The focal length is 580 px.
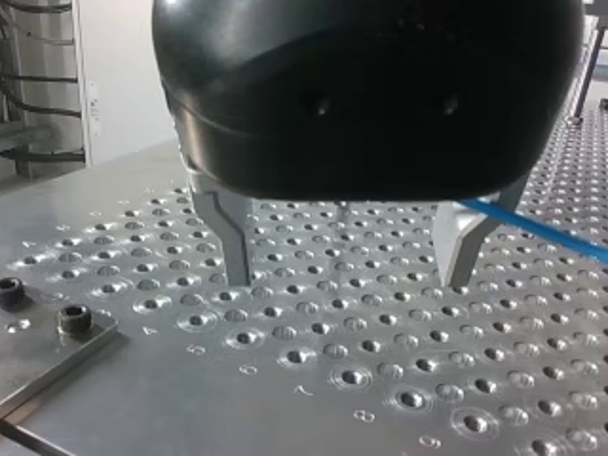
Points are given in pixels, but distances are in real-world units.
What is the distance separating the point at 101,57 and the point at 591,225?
4.942 ft

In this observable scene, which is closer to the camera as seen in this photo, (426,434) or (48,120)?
(426,434)

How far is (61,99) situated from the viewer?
196.9cm

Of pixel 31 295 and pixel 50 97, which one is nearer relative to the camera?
pixel 31 295

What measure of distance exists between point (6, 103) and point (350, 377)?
212.0 centimetres

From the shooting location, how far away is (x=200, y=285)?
232 millimetres

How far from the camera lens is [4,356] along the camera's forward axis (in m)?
0.175

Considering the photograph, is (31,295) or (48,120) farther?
(48,120)

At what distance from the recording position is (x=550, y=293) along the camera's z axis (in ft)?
0.829

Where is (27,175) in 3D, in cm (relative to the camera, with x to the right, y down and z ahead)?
(-97.1, -18.3, 204.5)

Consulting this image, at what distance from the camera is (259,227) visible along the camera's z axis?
28.9cm

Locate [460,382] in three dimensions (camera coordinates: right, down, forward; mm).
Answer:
(52, 52, 191)

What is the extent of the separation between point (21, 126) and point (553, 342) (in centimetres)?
210.4

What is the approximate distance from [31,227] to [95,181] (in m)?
0.065

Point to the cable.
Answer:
(580, 249)

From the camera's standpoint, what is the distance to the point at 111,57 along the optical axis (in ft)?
5.134

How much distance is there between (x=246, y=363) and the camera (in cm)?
19.0

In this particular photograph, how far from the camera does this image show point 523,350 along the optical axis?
0.213m
